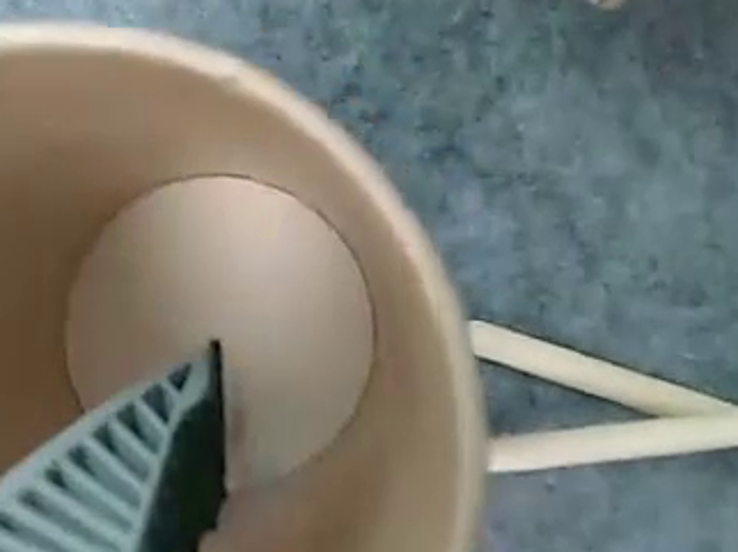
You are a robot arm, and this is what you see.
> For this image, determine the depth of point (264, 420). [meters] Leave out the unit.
0.17
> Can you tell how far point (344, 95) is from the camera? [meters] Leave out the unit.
0.17
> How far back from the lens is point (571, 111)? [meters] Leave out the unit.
0.17
